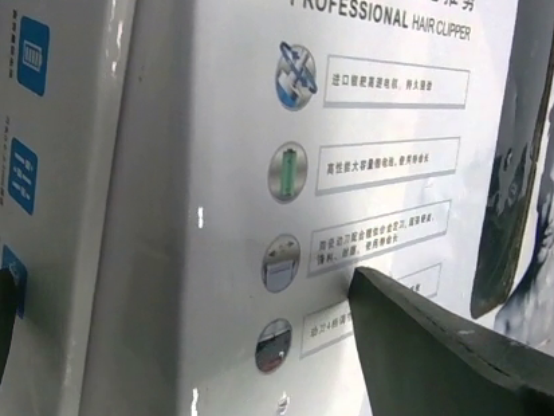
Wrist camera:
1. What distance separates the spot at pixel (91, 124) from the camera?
approx. 10.9 cm
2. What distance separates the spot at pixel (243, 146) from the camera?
approx. 11.2 cm
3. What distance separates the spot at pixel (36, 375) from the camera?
approx. 13.2 cm
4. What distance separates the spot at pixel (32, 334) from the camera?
approx. 13.2 cm
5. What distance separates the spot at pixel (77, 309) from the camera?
approx. 12.1 cm
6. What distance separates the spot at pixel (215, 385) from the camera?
approx. 11.9 cm
